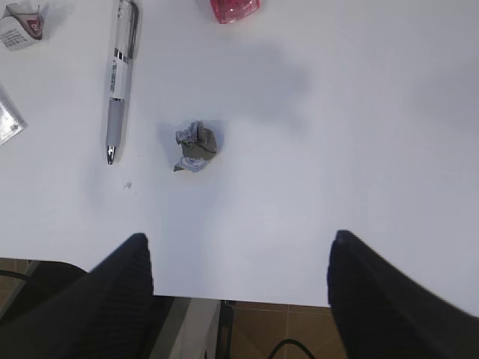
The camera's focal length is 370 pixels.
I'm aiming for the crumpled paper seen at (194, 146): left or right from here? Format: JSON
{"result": "left"}
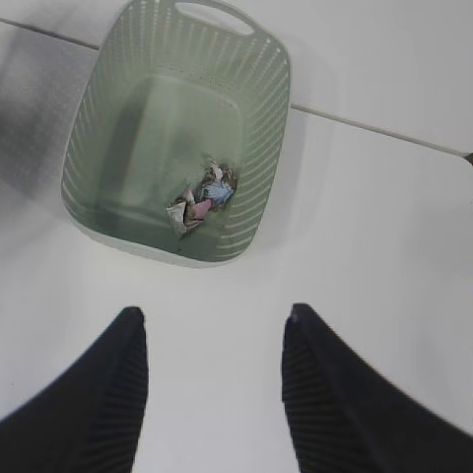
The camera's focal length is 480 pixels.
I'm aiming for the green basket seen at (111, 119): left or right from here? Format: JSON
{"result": "left"}
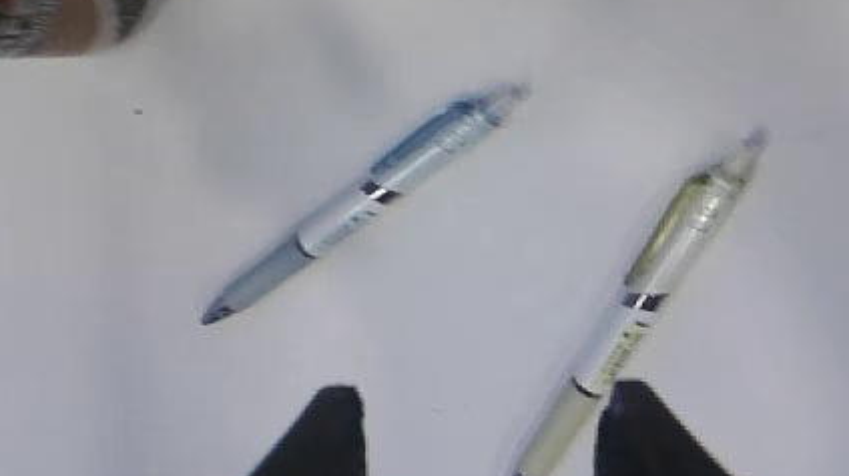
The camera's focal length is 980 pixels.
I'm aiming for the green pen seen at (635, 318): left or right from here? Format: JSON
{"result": "right"}
